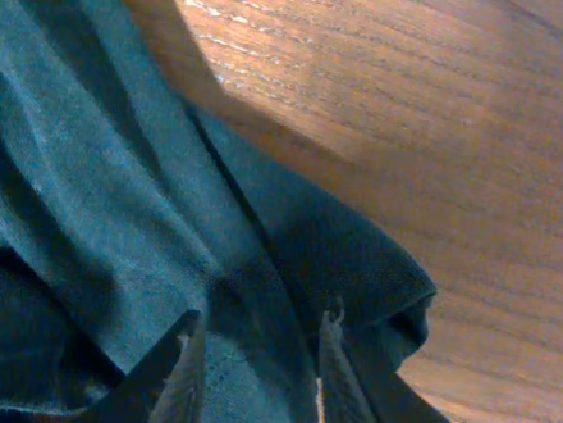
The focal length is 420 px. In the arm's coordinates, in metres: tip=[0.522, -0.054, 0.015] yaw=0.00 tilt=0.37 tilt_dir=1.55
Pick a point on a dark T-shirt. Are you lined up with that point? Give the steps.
Dark T-shirt: pixel (73, 213)
Going straight down, the gripper lands at: (260, 336)
Offset right in the image: about -0.044 m
Offset up in the image: about 0.030 m
Image right, in the arm's axes = (cos(yaw), sin(yaw)) = (cos(0.00), sin(0.00)) = (1.000, 0.000)
Image up, in the arm's axes = (-sin(yaw), cos(yaw)) = (0.000, 1.000)
Move = offset right * image right + offset up * image up = -0.044 * (1.000, 0.000) + 0.030 * (0.000, 1.000) = (-0.044, 0.030) m
New position = tip + move = (0.522, -0.054) + (-0.044, 0.030) = (0.478, -0.024) m
Length of the move = sqrt((-0.044)^2 + 0.030^2) = 0.053 m
Lined up (within 0.02 m)? 0.053 >= 0.02, so no
